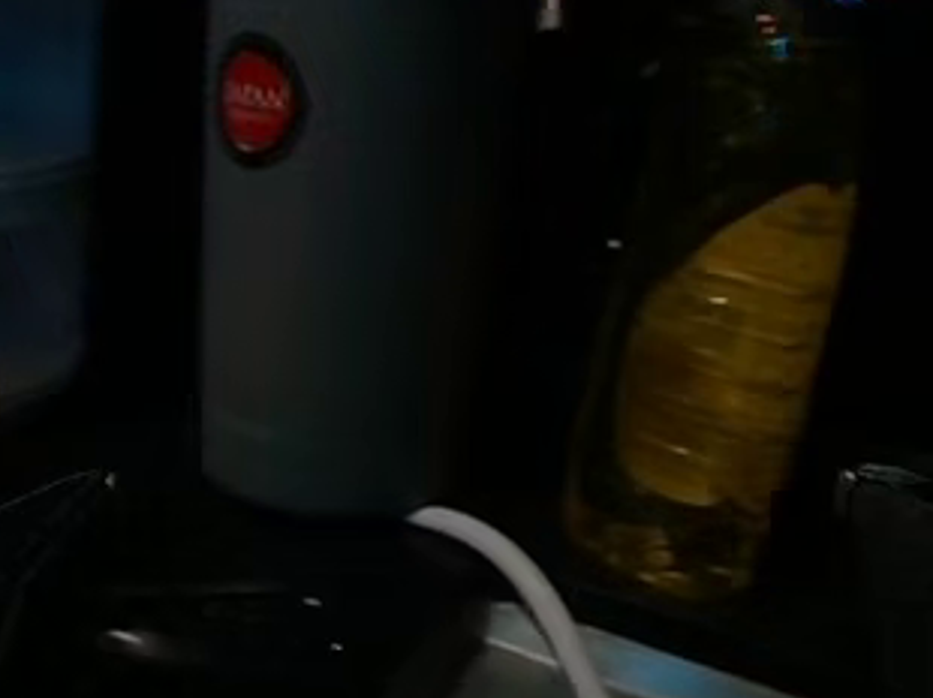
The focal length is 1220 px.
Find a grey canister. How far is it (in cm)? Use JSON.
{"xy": [380, 1], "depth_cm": 41.6}
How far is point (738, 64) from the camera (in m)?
0.427
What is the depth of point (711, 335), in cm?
46.1
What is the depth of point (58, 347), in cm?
55.5
